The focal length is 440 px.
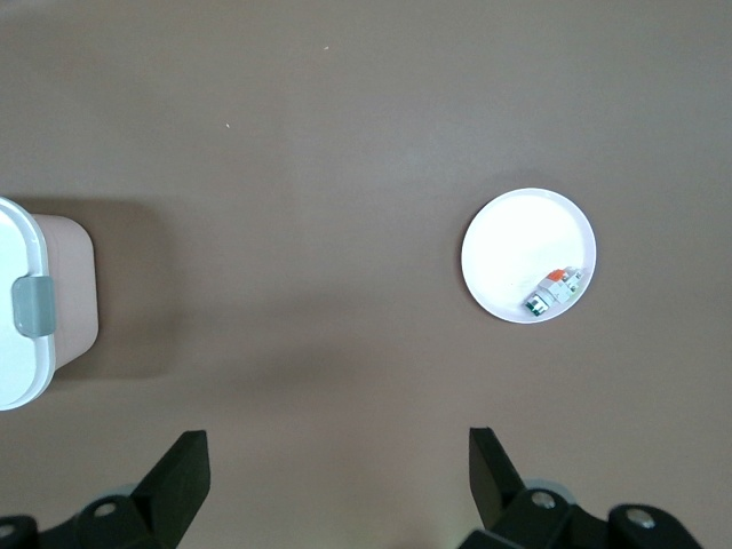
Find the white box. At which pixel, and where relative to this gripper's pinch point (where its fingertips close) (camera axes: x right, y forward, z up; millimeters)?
[65, 286], offset (-354, 364, 47)

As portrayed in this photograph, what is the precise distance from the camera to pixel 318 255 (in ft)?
2.029

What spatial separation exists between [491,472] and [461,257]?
1.687ft

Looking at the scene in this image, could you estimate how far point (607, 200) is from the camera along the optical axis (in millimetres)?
609

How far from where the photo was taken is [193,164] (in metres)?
0.603

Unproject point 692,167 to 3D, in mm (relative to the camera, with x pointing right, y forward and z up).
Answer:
(446, 603, 150)

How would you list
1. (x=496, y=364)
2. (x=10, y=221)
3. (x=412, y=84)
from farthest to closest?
(x=496, y=364) > (x=412, y=84) > (x=10, y=221)

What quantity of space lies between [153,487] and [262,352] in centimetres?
53.4

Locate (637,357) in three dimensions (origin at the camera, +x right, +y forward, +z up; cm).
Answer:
(39.0, 63.7, -11.8)

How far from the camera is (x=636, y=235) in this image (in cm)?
61.5

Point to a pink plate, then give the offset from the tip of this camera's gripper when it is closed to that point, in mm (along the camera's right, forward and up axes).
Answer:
[515, 240], offset (214, 448, 109)

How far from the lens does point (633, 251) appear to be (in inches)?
24.32

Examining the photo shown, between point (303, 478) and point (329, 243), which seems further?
point (303, 478)

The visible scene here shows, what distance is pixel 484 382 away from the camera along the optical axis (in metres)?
0.641

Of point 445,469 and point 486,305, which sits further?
point 445,469

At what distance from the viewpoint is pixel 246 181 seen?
0.606 meters

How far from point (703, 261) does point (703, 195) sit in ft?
0.305

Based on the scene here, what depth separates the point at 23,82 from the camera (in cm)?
58.9

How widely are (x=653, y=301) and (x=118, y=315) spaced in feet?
2.511
